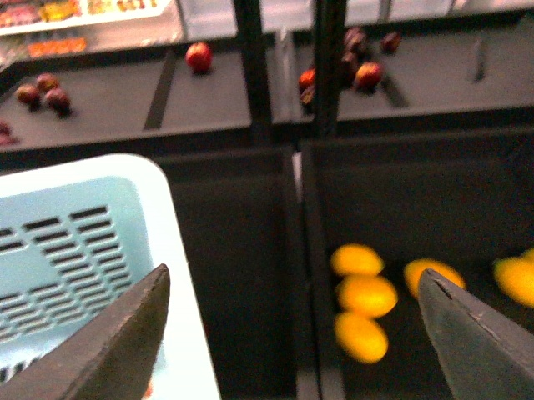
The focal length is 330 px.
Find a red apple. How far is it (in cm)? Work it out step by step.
Location: (198, 54)
Edge pixels: (198, 42), (198, 72)
Size in the image = 72 - 42 = 30 px
Physical size ≈ 10.9 cm
Distance = focal length · physical size / size in the image = 330 · 10.9 / 30 = 119.9 cm
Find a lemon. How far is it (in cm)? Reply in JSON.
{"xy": [351, 258], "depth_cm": 55.1}
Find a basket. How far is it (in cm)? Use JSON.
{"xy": [88, 225], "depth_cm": 23.8}
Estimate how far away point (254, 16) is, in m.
0.608
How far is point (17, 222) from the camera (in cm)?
21.2
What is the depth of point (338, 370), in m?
0.412
